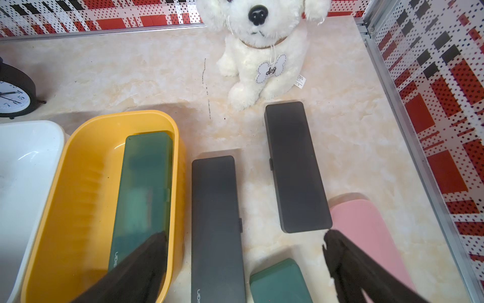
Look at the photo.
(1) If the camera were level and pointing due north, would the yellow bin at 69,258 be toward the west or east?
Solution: West
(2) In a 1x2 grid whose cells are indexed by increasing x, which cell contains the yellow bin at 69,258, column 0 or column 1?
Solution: Column 0
